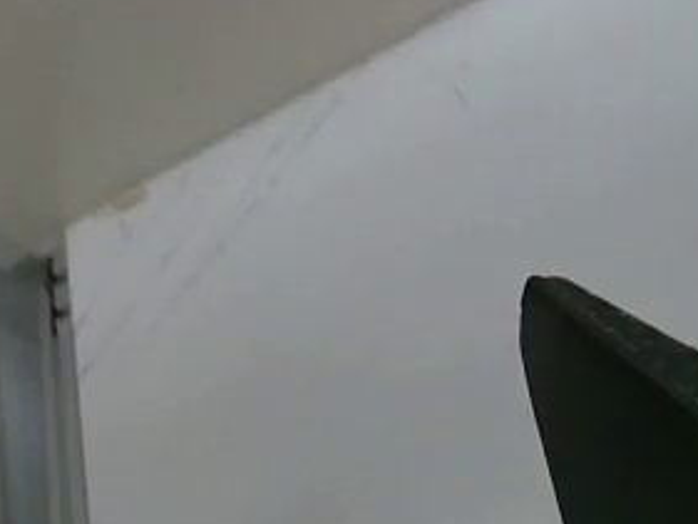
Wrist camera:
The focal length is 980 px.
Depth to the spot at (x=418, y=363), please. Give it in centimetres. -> 52.1 cm.
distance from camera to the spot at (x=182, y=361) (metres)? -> 0.591 m.
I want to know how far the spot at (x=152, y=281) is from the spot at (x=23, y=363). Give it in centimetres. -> 15.6 cm.
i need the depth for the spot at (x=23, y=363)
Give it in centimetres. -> 71.8 cm.
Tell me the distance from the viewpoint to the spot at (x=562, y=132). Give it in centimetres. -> 54.9 cm.
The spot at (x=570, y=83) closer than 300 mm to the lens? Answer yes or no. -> No.
